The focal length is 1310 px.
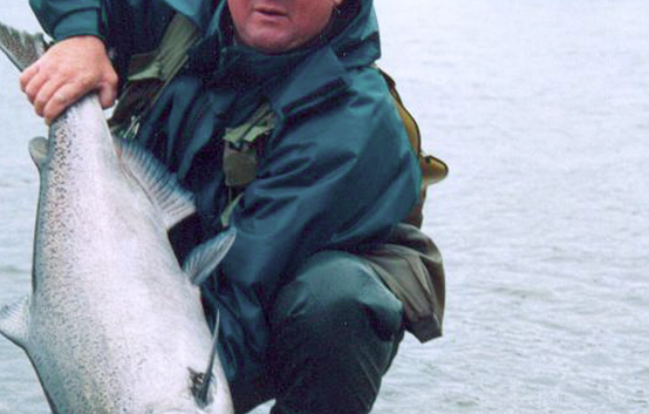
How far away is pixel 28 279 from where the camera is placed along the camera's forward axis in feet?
20.3

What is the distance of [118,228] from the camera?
3081 millimetres

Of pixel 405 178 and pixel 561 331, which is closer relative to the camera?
pixel 405 178

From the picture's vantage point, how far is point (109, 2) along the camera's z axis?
388 centimetres

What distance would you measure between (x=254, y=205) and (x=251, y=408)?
74 centimetres

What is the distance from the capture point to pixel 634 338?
221 inches

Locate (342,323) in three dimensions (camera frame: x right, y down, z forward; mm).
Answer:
(46, 293, 3316)

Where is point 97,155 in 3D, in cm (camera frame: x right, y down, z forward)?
(-56, -13, 322)

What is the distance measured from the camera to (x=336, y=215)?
3366mm

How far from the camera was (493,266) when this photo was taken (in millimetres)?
6997

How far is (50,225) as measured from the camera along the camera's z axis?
3.08 metres

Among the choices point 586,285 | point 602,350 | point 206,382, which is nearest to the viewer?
point 206,382

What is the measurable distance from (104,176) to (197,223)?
0.54 metres

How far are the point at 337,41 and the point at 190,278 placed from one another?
0.87 metres

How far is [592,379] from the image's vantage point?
500cm

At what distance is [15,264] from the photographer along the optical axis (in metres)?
6.55

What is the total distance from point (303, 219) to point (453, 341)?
2.32 meters

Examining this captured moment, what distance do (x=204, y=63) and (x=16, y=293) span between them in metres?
2.66

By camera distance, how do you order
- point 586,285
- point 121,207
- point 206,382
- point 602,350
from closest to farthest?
point 206,382, point 121,207, point 602,350, point 586,285

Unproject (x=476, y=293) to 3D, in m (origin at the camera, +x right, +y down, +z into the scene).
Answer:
(0.74, 0.42, 6.38)

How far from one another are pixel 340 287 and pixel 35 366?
781 mm

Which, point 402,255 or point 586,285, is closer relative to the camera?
point 402,255
